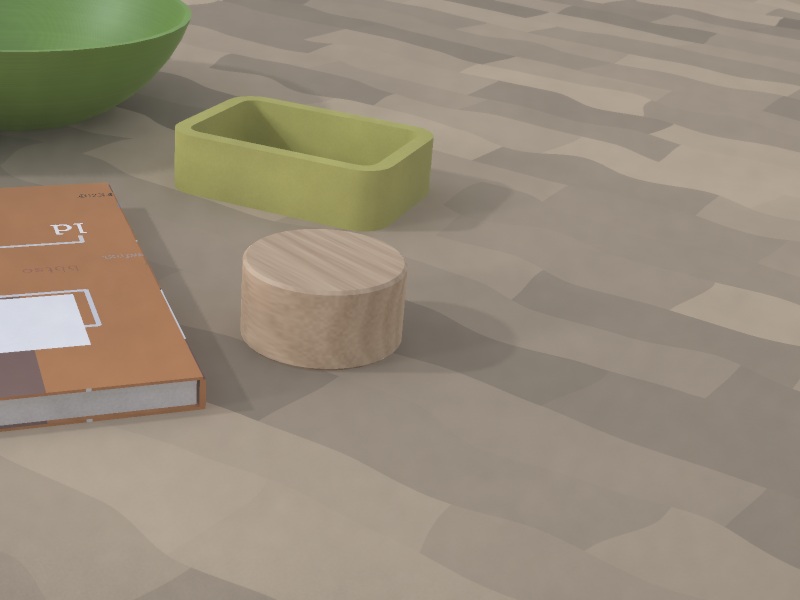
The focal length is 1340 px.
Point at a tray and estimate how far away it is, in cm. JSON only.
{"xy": [300, 173], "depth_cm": 56.8}
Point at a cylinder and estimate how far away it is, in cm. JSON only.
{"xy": [323, 298], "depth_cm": 43.8}
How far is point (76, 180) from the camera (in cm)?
59.9
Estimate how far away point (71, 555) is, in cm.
34.6
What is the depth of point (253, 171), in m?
0.58
